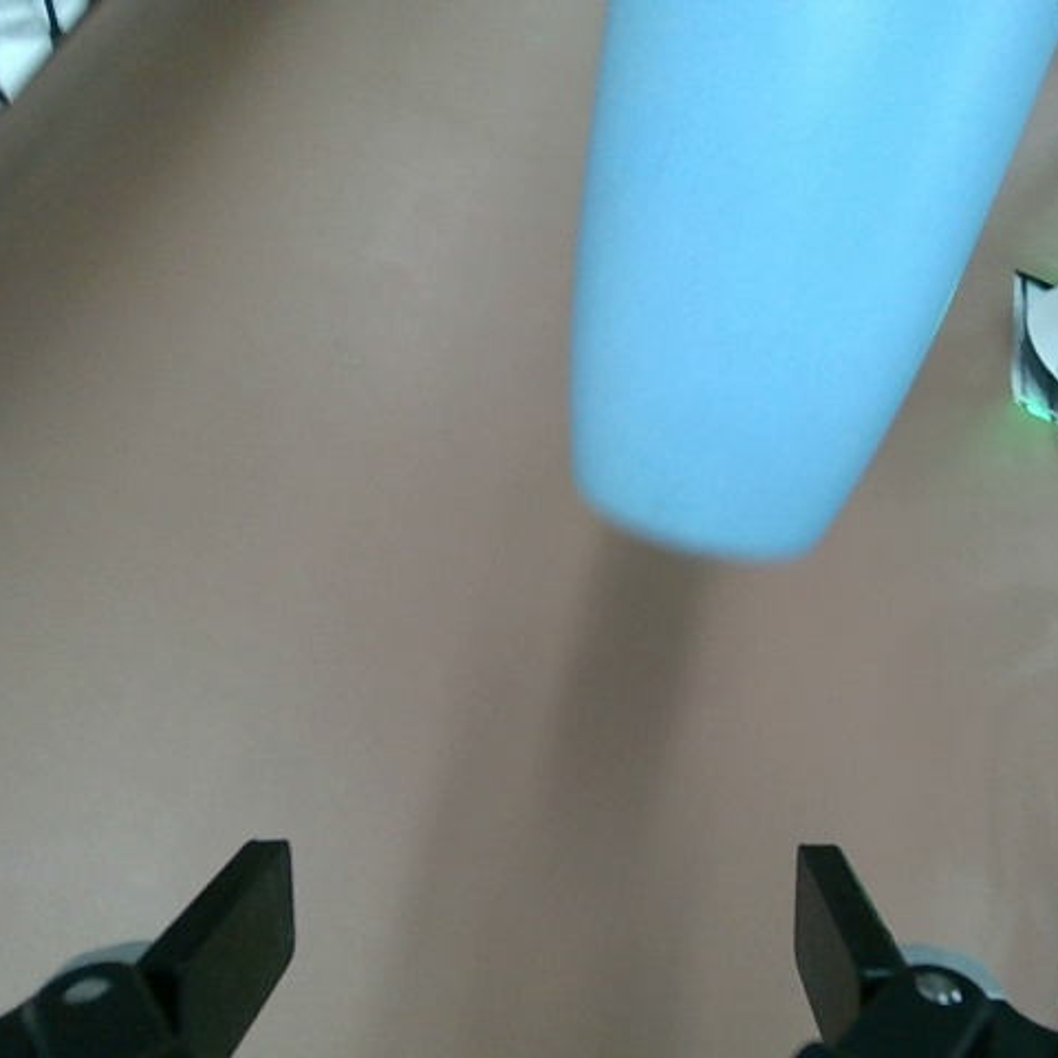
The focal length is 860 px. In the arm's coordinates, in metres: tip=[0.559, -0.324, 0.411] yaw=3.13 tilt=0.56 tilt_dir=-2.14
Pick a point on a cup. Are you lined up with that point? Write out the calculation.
Cup: pixel (785, 265)
Spot straight below the gripper: (382, 876)
Gap right in the image ≈ 0.050 m
Gap up in the image ≈ 0.130 m
Image right, in the arm's axes = (cos(yaw), sin(yaw)) = (cos(3.13), sin(3.13)) = (-1.000, 0.012)
Image up, in the arm's axes = (-sin(yaw), cos(yaw)) = (-0.012, -1.000)
Move = gap right · image right + gap up · image up = 0.050 · (-1.000, 0.012) + 0.130 · (-0.012, -1.000) = (-0.052, -0.129) m
Goal = tip + move = (0.559, -0.324) + (-0.052, -0.129) = (0.507, -0.453) m
Length of the move = √((-0.052)² + (-0.129)²) = 0.139 m
Lined up (within 0.02 m)? 0.139 ≥ 0.02, so no
